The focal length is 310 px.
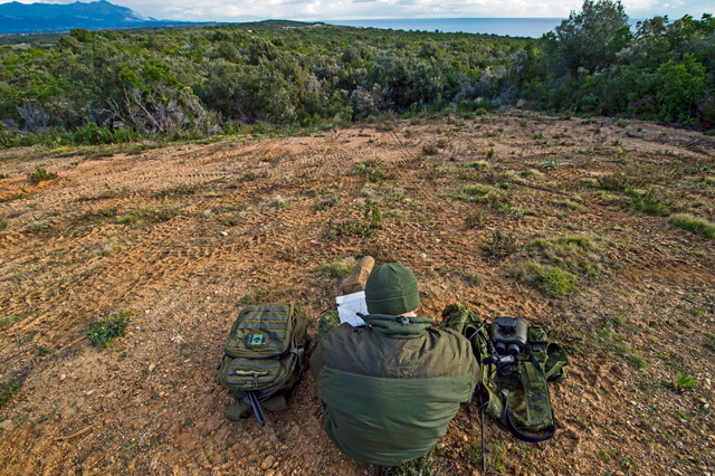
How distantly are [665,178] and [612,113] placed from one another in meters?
9.54

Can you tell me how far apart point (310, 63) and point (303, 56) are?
133 inches

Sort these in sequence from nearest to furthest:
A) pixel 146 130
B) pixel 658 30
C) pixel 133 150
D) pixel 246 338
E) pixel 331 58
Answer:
pixel 246 338
pixel 133 150
pixel 146 130
pixel 658 30
pixel 331 58

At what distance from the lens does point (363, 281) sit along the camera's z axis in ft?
11.5

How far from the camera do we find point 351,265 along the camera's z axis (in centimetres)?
411

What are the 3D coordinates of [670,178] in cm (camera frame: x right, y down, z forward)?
(672, -128, 668)

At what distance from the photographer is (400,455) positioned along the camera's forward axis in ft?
5.83

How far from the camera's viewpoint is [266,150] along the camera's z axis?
9930mm

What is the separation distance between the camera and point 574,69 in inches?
686

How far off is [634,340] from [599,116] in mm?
14690

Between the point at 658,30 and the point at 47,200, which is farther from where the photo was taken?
the point at 658,30

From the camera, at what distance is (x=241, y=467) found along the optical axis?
2119mm

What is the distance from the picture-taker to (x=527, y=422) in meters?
2.22

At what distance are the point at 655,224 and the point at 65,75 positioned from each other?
2358cm

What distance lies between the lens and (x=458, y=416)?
237 cm

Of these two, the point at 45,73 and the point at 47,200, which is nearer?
the point at 47,200

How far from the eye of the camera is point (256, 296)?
3619 mm

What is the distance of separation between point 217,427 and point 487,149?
981 centimetres

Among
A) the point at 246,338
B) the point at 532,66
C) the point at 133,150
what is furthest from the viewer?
the point at 532,66

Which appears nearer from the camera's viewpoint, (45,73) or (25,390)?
(25,390)

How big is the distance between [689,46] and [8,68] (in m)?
41.6

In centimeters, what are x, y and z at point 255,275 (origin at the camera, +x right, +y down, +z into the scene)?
(-134, 49, 407)

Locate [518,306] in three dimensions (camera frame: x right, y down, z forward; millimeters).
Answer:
(1754, 747, 3383)
